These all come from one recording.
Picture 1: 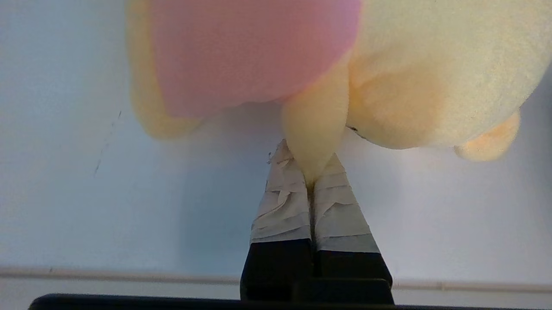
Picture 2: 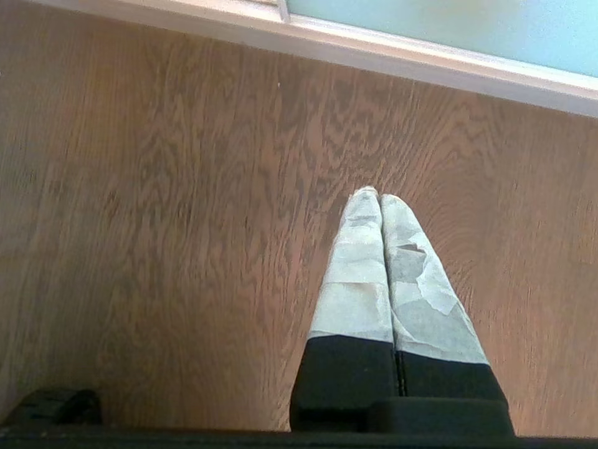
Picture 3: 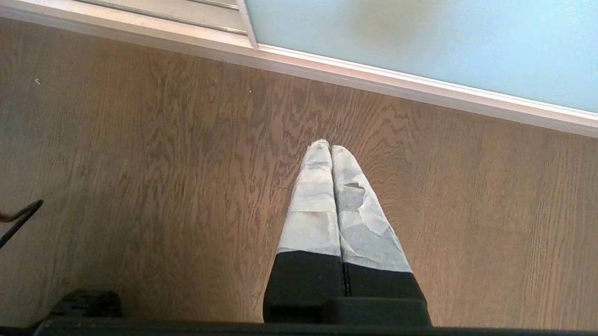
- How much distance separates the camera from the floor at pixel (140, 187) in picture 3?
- Approx. 0.565 meters.
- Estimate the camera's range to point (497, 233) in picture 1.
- Approx. 0.179 meters.
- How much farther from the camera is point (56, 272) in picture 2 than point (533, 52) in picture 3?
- 0.243 meters.
